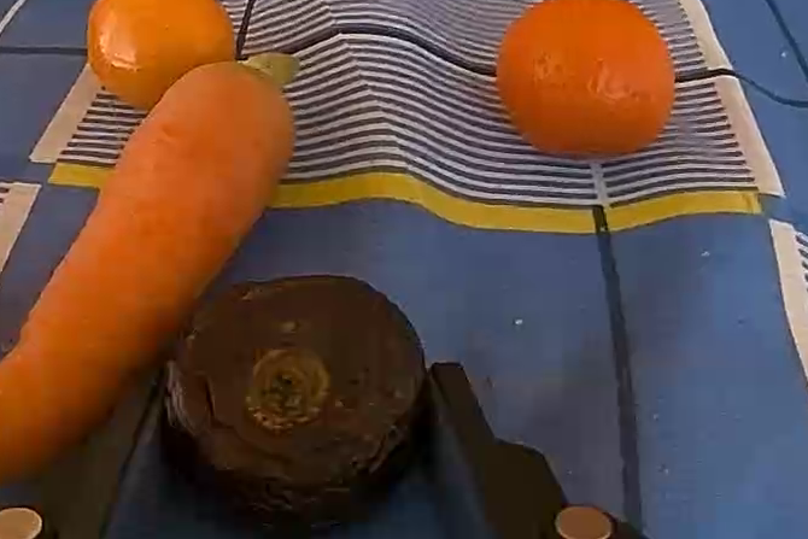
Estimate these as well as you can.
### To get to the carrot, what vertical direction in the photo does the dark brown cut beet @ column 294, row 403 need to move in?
Up.

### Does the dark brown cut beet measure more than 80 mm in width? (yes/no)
No.

